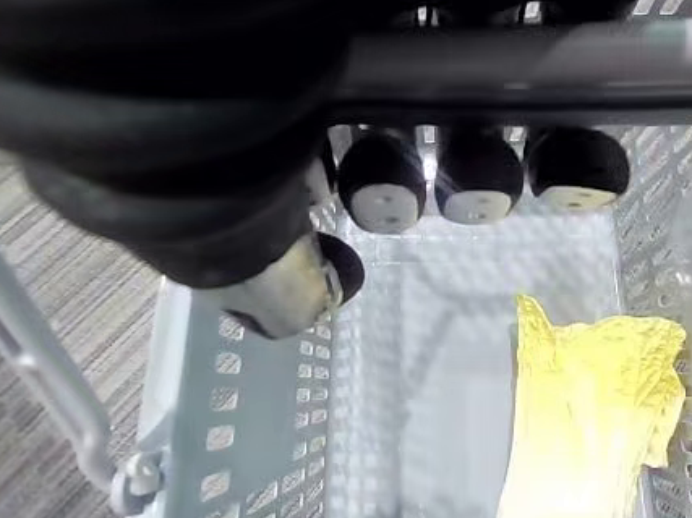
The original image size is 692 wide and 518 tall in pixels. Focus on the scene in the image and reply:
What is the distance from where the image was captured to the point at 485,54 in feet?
0.241

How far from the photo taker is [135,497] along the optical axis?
6.25 inches

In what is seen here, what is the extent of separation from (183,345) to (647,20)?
0.164 m

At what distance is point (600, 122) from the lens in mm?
82

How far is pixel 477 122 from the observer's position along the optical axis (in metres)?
0.085

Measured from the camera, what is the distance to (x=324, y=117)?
7.2 cm

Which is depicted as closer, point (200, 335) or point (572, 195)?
point (572, 195)

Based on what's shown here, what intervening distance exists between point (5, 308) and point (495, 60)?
105 millimetres

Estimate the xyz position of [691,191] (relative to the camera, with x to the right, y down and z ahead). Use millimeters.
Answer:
(180, -35, 241)

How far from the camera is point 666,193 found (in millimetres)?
263

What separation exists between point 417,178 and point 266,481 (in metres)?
0.191

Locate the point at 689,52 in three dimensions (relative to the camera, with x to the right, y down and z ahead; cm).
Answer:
(5.2, -3.1, 6.8)

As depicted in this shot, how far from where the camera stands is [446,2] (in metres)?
0.072

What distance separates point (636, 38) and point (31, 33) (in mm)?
77

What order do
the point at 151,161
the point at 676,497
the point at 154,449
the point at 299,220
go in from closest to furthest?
the point at 151,161 < the point at 299,220 < the point at 154,449 < the point at 676,497

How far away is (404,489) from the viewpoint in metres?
0.322

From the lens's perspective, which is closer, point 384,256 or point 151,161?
point 151,161

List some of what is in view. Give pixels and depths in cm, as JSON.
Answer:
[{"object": "basket", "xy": [205, 478], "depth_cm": 19.2}]
